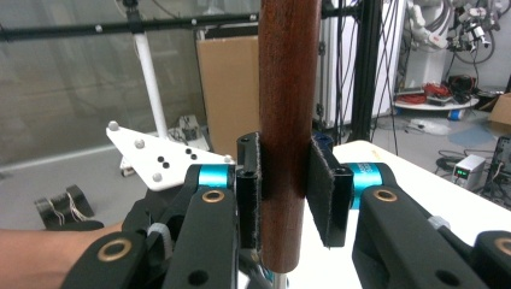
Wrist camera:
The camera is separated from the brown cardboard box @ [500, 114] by 84.0 inches.
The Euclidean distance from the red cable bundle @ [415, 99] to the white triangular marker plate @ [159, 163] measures 119.9 inches.
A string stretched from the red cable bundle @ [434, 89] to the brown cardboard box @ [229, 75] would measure 81.9 inches.
